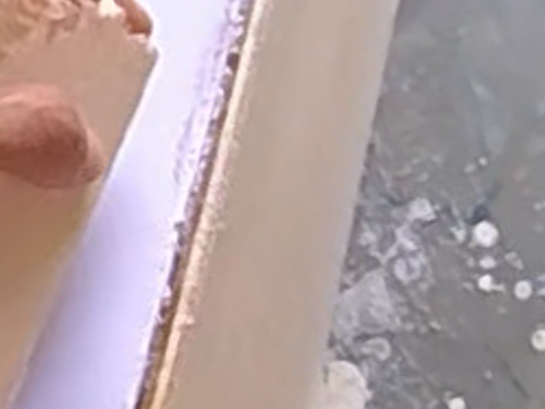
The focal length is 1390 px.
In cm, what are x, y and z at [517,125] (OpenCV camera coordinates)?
(19.1, -6.2, 107.4)

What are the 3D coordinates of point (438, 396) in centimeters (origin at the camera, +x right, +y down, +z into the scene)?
(12.2, 14.1, 100.6)

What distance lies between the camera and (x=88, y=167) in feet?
1.218

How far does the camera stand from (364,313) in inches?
40.82

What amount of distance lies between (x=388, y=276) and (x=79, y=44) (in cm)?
68.7

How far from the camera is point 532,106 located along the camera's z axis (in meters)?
1.079

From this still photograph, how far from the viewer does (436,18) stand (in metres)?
1.113

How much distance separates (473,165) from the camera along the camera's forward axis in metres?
1.067

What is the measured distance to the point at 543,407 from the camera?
3.267 feet

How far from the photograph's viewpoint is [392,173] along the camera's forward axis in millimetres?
1078

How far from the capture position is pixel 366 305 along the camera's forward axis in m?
1.040

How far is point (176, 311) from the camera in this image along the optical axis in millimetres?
403

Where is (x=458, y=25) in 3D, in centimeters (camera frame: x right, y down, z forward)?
(14.8, -14.3, 110.7)
